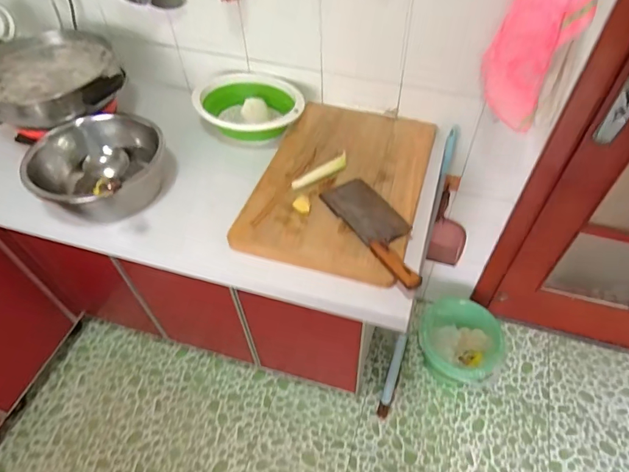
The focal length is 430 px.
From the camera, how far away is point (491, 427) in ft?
4.17

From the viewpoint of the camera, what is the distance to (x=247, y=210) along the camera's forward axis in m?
0.86

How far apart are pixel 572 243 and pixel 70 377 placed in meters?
1.55

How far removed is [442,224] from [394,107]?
382 mm

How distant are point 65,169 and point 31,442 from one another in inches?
34.20

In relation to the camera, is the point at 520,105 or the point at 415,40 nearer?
the point at 520,105

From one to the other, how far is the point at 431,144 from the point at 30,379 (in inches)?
52.92

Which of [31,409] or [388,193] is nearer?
[388,193]

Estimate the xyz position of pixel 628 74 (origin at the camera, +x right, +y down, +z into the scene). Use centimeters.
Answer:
(59.6, -30.7, 77.4)

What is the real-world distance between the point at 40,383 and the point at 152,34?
3.563ft

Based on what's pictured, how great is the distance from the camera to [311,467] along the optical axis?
122.4 centimetres

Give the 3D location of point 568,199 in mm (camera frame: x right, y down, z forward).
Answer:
(638, -91, 1030)

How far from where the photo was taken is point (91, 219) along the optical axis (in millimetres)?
897

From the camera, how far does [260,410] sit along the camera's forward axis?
4.332 feet

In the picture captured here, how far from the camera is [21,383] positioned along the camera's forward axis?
130.7 cm

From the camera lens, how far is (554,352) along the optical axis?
138.4 cm

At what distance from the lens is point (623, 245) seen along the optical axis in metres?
1.07

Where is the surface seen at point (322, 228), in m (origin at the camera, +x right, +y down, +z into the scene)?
(0.017, -0.014, 0.823)

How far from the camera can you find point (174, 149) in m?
1.19

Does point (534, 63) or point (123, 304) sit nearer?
point (534, 63)

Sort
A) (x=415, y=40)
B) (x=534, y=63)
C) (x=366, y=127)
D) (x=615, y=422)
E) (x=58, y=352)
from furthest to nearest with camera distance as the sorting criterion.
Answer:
(x=58, y=352) → (x=615, y=422) → (x=366, y=127) → (x=415, y=40) → (x=534, y=63)

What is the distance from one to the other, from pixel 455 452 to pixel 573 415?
39.1 cm

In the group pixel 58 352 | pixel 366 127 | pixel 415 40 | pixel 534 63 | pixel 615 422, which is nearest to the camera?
pixel 534 63
